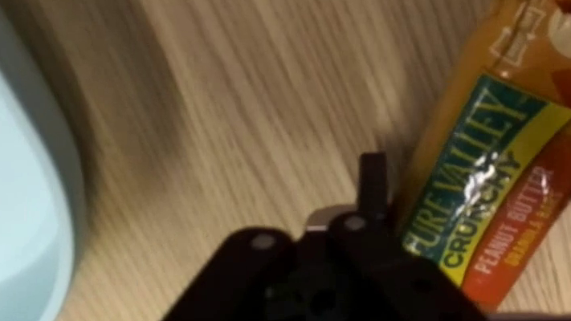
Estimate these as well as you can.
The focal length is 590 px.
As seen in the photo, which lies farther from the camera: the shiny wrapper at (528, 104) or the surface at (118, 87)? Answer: the surface at (118, 87)
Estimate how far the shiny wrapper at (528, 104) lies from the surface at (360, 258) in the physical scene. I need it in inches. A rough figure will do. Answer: 2 inches
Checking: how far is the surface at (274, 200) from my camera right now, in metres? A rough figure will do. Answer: 0.18 metres
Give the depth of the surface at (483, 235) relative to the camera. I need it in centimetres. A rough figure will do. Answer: 14 centimetres
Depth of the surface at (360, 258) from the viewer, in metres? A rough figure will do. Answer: 0.11 metres
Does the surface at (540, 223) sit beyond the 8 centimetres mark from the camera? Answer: yes
